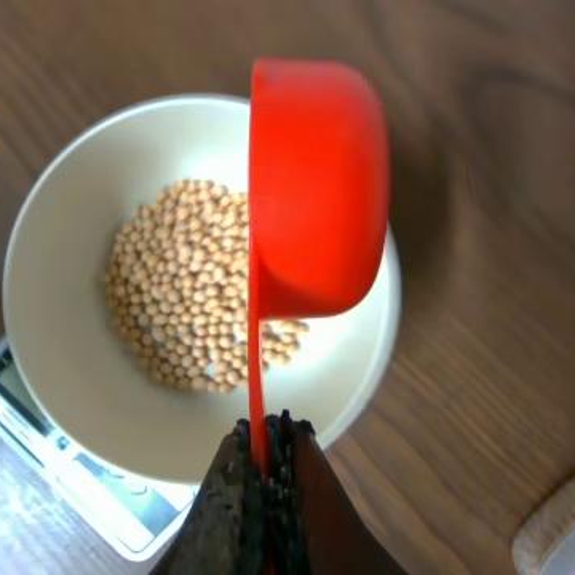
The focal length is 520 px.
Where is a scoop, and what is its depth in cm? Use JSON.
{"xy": [317, 146], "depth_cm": 9.7}
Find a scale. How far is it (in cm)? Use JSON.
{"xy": [133, 508], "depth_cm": 30.5}
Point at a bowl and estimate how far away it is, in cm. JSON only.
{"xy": [154, 428], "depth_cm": 25.2}
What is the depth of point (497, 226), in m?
0.32
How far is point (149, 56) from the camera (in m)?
0.33
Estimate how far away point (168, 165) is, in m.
0.26
